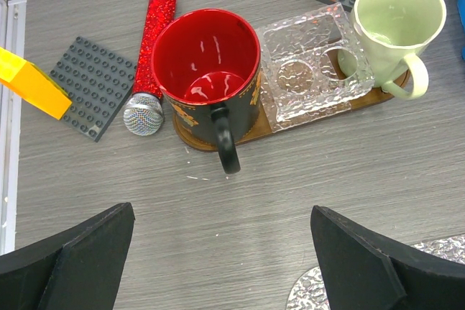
Q: How much reach is still needed along the approach axis to get level with the glittery microphone? (Unit: millimetres) Answer in JSON.
A: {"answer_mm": 220}
Q: Is the red mug at <206, 52> less than 400 millimeters from where the fingers end? Answer in JSON.
A: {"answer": true}
Q: Should the end effector go left or right so it's aligned with the brown tray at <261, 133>? Answer in JSON.
A: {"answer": "right"}
Q: The gripper tips — how far from the pale green mug at <397, 25>? (Unit: millimetres) Answer in JSON.
A: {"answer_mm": 356}
Q: What's the left-right separation from the fingertips to the glittery microphone? (Unit: millimetres) Answer in JSON. Use signs: + is left.
A: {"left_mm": 100}
